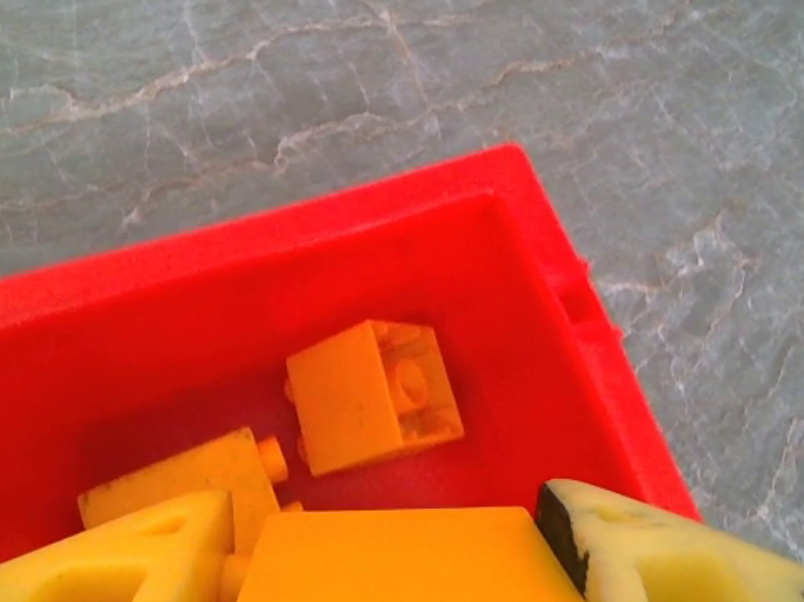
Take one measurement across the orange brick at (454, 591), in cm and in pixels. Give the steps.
Actual size: about 3.3 cm
Edges: (241, 591), (574, 591)
Size in pixels = 574 - 241 = 333 px
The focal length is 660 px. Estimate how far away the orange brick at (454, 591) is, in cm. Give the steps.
Depth = focal length * actual size / size in pixels = 660 * 3.3 / 333 = 6.5 cm
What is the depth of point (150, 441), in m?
0.165
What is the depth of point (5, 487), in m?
0.112
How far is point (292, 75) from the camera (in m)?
0.220
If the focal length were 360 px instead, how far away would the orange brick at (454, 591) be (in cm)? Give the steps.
Depth = focal length * actual size / size in pixels = 360 * 3.3 / 333 = 3.6 cm
